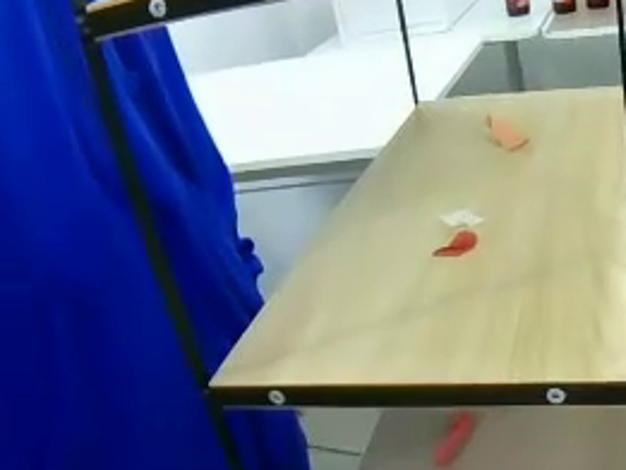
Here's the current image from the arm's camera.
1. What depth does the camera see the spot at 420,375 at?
Approx. 14.4 inches
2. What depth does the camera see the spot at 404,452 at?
Approx. 22.6 inches
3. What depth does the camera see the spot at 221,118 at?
Approx. 58.4 inches
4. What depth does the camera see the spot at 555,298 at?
Approx. 15.5 inches
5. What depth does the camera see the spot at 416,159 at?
Approx. 23.5 inches
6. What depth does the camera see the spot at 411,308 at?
Approx. 16.4 inches
